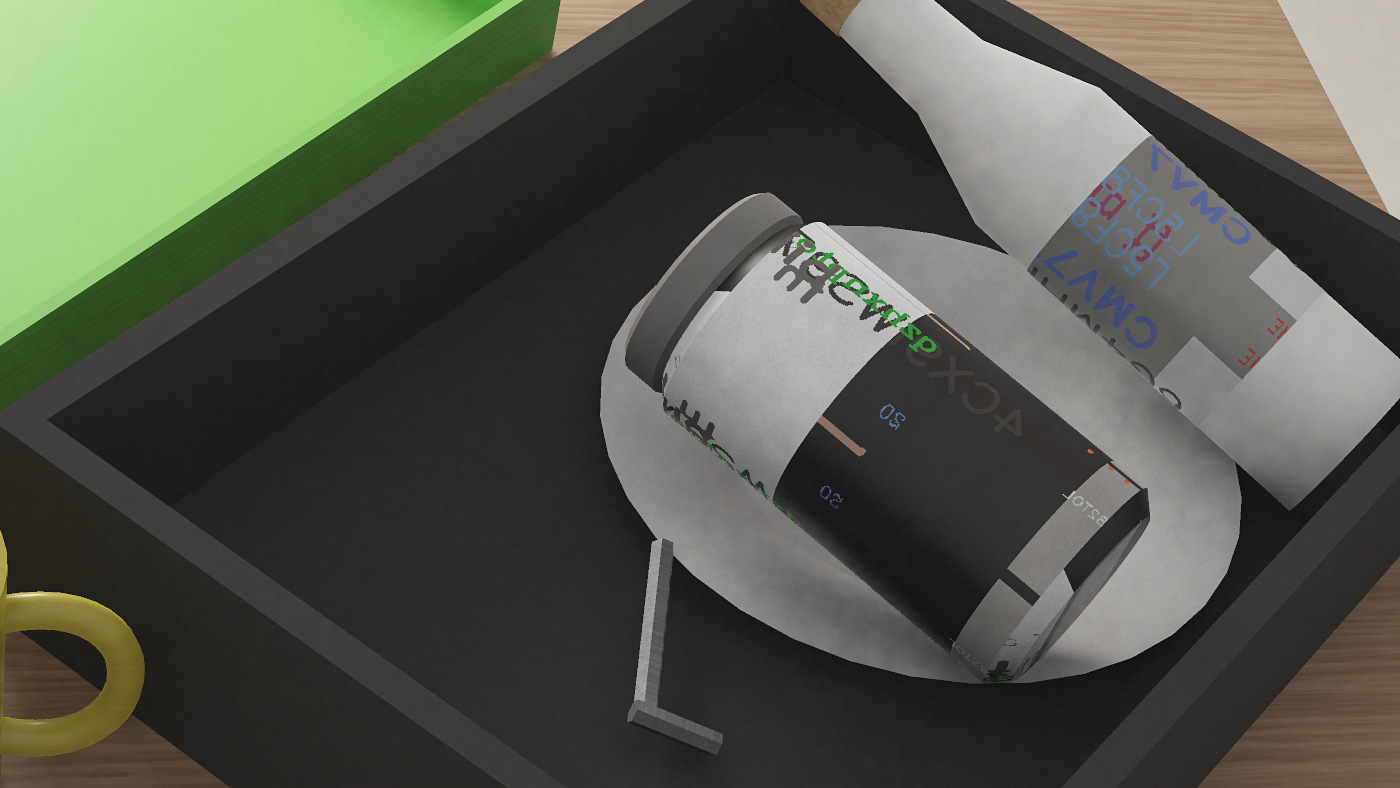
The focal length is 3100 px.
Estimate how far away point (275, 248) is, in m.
0.922
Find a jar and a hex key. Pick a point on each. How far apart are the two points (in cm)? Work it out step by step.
Jar: at (886, 436), depth ~ 88.4 cm
Hex key: at (652, 663), depth ~ 89.9 cm
Offset in the image plane ~ 9.4 cm
Depth offset = 89.9 - 88.4 = 1.5 cm
Total distance = sqrt(offset in the image plane**2 + depth offset**2) = sqrt(9.4**2 + 1.5**2) = 9.5 cm
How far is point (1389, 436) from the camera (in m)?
0.947
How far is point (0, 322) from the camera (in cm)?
98.3
